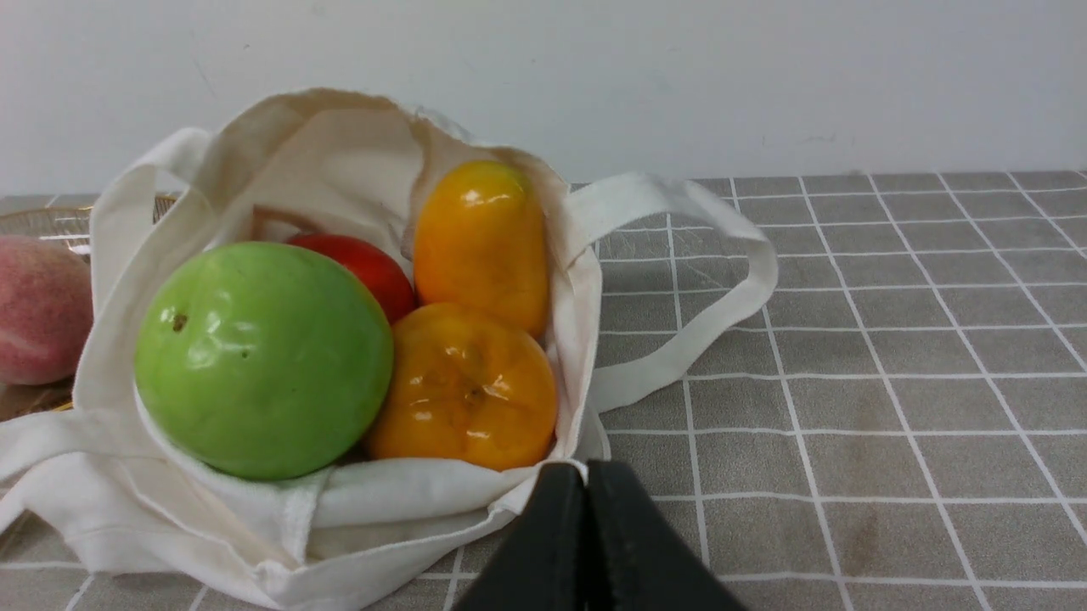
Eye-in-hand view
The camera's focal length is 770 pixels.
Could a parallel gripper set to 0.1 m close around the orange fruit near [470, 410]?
Yes.

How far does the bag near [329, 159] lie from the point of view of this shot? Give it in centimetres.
Around 35.1 cm.

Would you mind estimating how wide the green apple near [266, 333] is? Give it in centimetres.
Around 8.2 cm.

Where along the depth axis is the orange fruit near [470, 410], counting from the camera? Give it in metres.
Around 0.290 m.

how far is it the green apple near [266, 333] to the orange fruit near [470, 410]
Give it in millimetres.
Around 81 mm.

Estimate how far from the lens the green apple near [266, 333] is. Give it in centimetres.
Around 24.2 cm.

